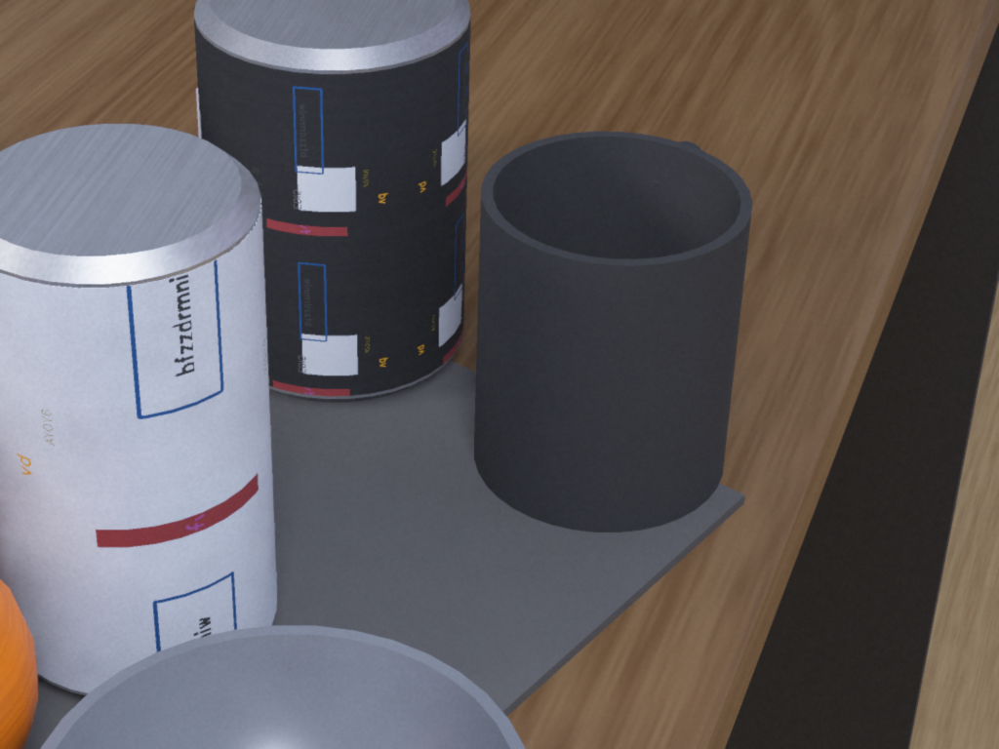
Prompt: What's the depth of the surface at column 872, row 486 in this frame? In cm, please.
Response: 124.6

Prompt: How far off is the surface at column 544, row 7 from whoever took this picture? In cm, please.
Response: 83.2

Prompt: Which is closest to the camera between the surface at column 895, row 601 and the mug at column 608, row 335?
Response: mug at column 608, row 335

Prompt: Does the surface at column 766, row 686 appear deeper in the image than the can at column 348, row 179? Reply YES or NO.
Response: YES

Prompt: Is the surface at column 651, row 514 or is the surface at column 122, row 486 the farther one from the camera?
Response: surface at column 651, row 514

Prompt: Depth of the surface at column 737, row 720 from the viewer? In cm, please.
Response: 138.1

